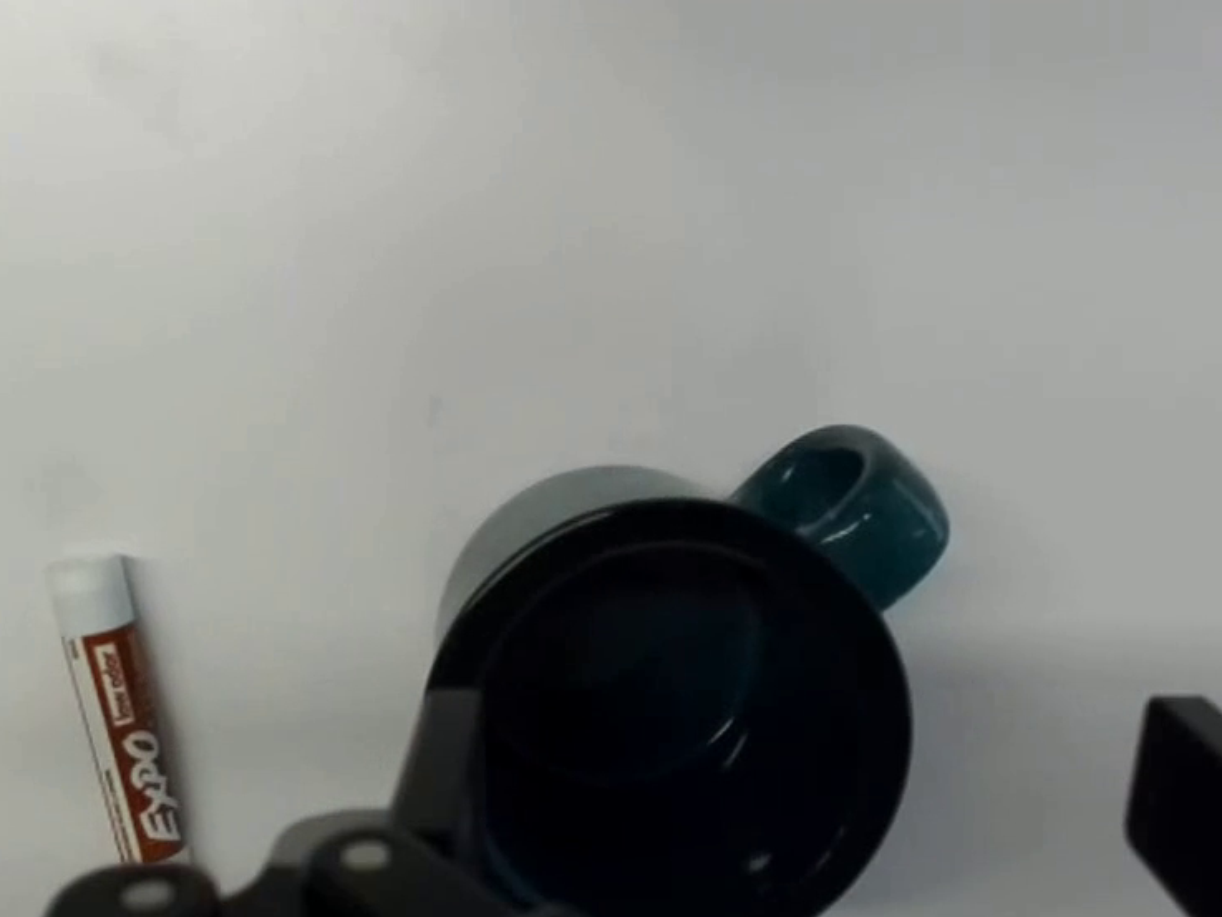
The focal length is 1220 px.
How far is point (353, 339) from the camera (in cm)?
30.8
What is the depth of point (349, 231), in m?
0.30
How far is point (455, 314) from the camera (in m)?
0.31
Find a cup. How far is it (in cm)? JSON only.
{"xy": [665, 635], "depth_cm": 30.1}
